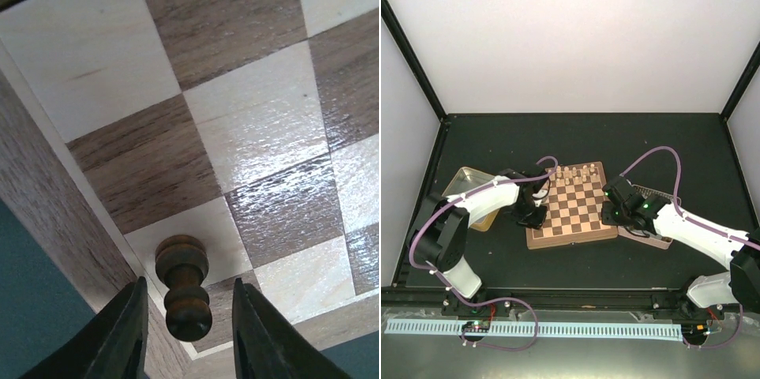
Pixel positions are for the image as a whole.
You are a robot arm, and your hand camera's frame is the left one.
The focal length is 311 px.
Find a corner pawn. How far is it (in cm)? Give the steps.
Location: (184, 288)
Edges: (175, 236), (197, 340)
Size in the image = sqrt((197 - 175)^2 + (340 - 236)^2) = 106 px
Physical size ≈ 2.8 cm
Depth = focal length * physical size / size in the image = 311 * 2.8 / 106 = 8.2 cm
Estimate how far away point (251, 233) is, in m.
0.092
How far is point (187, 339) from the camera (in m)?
0.073
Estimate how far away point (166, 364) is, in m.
0.116
